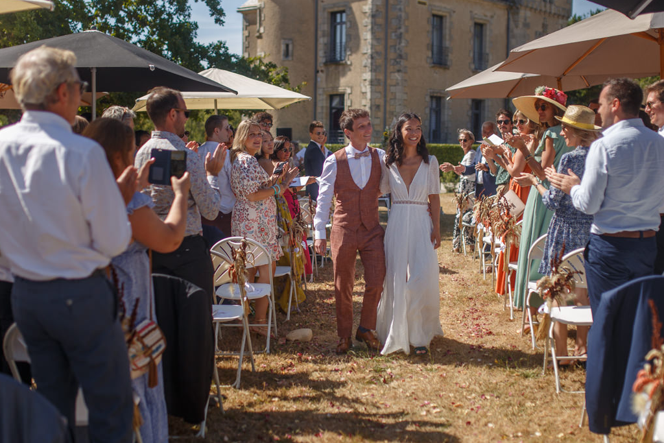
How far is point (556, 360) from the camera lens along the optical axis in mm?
4576

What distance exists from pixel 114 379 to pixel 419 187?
3411mm

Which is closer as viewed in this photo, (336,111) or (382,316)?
(382,316)

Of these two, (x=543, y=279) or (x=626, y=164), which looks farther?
(x=543, y=279)

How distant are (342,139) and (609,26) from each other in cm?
2589

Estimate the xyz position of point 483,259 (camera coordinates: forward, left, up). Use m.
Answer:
(8.70, -2.07, -0.51)

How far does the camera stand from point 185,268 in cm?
423

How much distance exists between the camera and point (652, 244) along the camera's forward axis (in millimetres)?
3700

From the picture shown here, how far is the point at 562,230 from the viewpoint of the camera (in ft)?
15.8

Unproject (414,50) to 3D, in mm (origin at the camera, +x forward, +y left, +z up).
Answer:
(29599, -3864, 8004)

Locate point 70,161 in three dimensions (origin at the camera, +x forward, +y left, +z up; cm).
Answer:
(224, 92, 21)

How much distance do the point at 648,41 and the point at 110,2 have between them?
13795 mm

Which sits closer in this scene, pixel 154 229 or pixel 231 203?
pixel 154 229

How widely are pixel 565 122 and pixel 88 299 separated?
12.1 ft

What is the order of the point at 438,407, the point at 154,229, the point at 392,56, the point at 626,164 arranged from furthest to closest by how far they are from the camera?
the point at 392,56 > the point at 438,407 > the point at 626,164 > the point at 154,229

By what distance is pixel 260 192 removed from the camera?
5.88 m

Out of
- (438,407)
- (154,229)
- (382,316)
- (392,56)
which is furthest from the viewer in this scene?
(392,56)

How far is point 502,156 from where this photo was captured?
6152 mm

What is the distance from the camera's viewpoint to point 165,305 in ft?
11.4

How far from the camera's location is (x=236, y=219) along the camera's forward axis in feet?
19.8

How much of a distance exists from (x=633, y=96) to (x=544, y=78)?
6.34 metres

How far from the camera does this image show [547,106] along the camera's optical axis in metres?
5.85

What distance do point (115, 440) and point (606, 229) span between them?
284 centimetres
